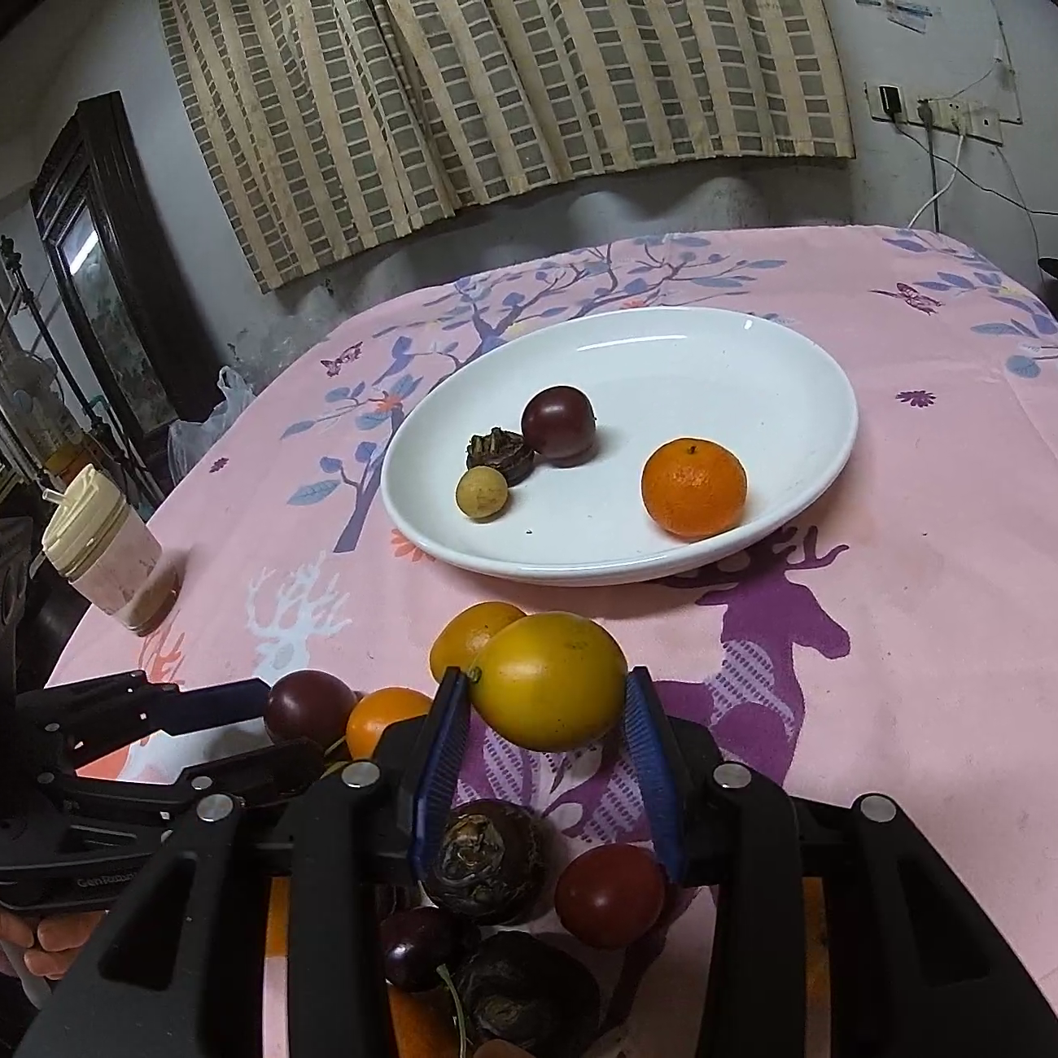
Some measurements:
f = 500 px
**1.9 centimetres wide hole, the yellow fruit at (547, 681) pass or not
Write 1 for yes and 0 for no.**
0

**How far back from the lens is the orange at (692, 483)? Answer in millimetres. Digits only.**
185

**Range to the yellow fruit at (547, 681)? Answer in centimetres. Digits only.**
10.8

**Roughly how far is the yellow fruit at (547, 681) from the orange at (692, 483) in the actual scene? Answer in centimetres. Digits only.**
10.9

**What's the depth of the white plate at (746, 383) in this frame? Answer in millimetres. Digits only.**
273

